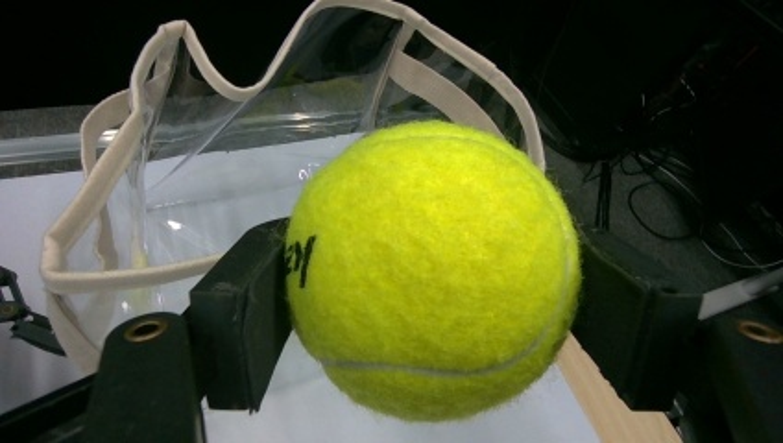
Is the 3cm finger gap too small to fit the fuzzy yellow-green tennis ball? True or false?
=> True.
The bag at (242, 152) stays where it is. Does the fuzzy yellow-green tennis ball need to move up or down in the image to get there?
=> Up.
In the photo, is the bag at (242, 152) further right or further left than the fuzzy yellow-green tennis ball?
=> Left.
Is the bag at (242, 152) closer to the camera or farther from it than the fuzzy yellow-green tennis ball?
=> Farther.
